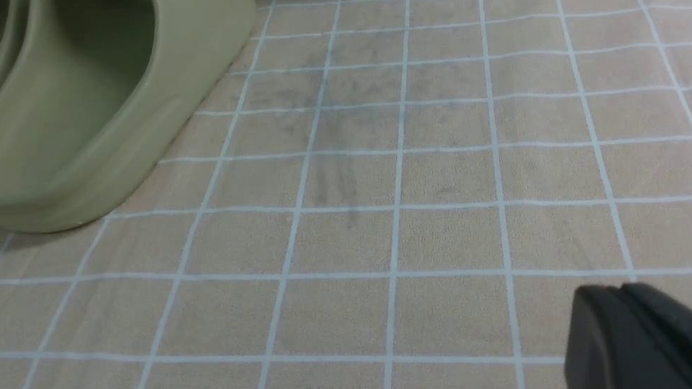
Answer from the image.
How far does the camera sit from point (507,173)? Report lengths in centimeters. 31.0 cm
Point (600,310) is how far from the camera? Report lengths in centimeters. 9.8 cm
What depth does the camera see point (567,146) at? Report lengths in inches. 12.5 in
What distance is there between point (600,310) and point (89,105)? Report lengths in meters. 0.338 m
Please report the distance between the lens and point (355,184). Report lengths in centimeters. 31.9 cm
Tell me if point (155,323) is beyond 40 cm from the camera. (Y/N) N
